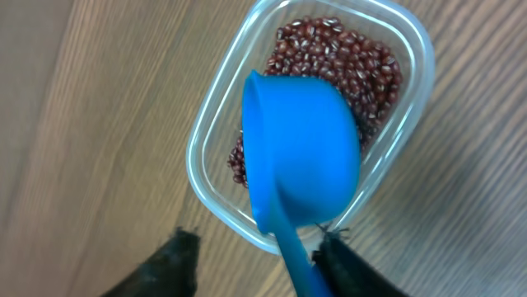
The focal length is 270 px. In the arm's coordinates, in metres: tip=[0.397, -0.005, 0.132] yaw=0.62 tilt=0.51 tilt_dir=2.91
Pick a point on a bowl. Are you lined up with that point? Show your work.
Bowl: pixel (381, 20)
Going straight down, the gripper lands at: (319, 180)
Gap right in the picture ≈ 0.042 m
Gap up in the picture ≈ 0.102 m
Picture right, in the arm's axes = (cos(yaw), sin(yaw)) = (cos(0.62), sin(0.62)) = (0.814, 0.581)
Picture up, in the arm's axes = (-sin(yaw), cos(yaw)) = (-0.581, 0.814)
Move = gap right * picture right + gap up * picture up = 0.042 * (0.814, 0.581) + 0.102 * (-0.581, 0.814) = (-0.025, 0.107) m
New position = tip + move = (0.397, -0.005) + (-0.025, 0.107) = (0.372, 0.102) m
Length of the move = sqrt((-0.025)^2 + 0.107^2) = 0.110 m
Lined up (within 0.02 m)? 0.110 >= 0.02, so no
